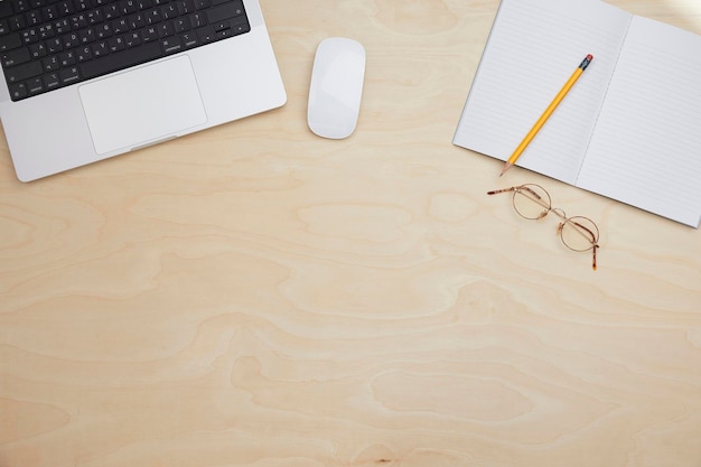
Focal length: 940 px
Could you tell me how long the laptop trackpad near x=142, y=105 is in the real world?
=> 5.0 inches.
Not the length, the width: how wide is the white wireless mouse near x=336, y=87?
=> 2.3 inches.
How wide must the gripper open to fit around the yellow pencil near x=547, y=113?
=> 0.3 inches.
